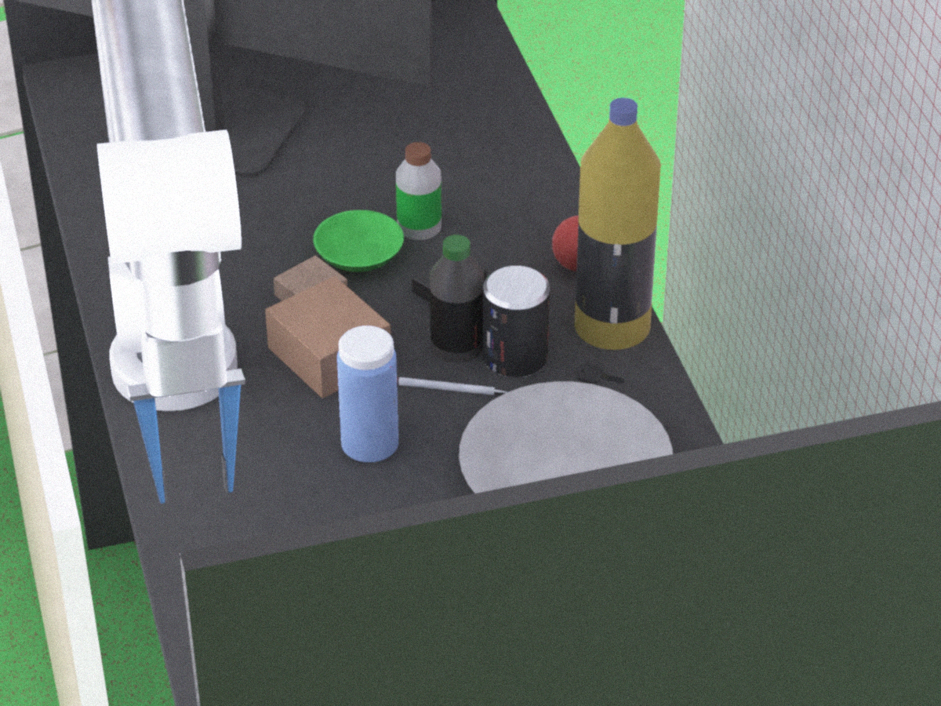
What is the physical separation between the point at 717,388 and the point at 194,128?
158.0 centimetres

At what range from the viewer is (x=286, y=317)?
2692 millimetres

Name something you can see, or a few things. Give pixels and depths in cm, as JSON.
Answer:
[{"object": "bowl", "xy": [358, 240], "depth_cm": 288.3}, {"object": "pen", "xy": [449, 386], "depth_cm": 268.3}]

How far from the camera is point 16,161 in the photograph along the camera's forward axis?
380.5cm

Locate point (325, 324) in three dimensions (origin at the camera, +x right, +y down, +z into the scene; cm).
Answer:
(-16.3, -3.2, 268.3)

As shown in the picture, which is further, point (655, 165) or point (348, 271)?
point (348, 271)

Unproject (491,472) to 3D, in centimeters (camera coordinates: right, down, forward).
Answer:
(2.2, 12.9, 257.8)

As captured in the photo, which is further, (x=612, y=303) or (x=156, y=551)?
(x=612, y=303)

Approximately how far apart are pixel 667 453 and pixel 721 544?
0.666 meters

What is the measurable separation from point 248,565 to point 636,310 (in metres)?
1.012

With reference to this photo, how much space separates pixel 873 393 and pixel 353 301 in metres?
0.697

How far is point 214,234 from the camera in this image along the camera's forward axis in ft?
7.005

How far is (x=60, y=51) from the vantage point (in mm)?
3167

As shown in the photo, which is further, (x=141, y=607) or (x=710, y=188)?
(x=141, y=607)

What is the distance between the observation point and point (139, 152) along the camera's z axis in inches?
83.68

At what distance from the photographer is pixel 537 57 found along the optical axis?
478.9 cm

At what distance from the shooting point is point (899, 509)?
1949mm

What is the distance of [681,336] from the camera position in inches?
147.23
